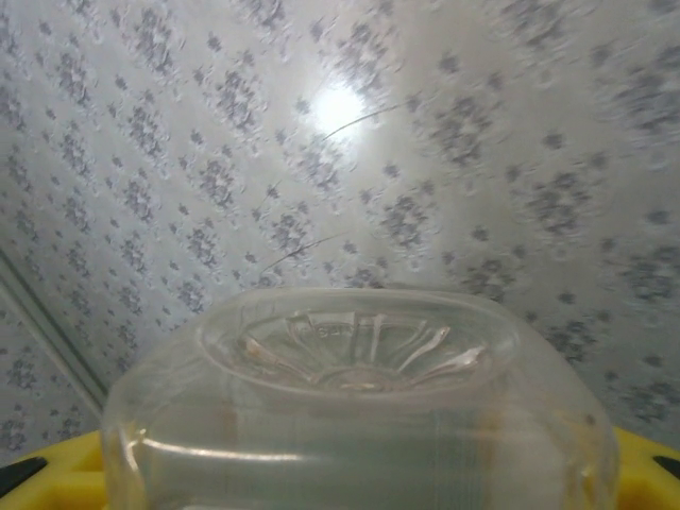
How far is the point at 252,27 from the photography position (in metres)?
0.311

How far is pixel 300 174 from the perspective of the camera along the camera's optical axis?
0.362 m

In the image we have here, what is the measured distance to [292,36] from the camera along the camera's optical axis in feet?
0.998

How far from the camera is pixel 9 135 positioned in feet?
1.565

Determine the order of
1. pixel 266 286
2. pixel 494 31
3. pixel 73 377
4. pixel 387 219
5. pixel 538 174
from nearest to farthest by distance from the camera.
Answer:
pixel 494 31
pixel 538 174
pixel 387 219
pixel 266 286
pixel 73 377

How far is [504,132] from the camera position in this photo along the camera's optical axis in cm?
28.5

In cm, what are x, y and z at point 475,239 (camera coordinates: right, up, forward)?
(10.8, 1.3, 33.4)

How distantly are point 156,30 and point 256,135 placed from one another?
0.385 ft

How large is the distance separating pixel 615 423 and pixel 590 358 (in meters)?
0.079

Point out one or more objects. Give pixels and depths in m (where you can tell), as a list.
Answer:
- clear bottle [361,404]
- wallpaper [160,128]: 0.392 m

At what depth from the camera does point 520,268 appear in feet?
1.088

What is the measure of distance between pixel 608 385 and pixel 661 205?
170 mm

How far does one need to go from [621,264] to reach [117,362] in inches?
27.44

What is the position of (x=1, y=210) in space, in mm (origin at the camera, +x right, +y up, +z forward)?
(-467, 61, 564)

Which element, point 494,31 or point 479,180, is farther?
point 479,180

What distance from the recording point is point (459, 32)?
26.5 cm

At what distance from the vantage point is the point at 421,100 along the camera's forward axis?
29.4 centimetres

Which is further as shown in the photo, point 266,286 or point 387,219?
point 266,286
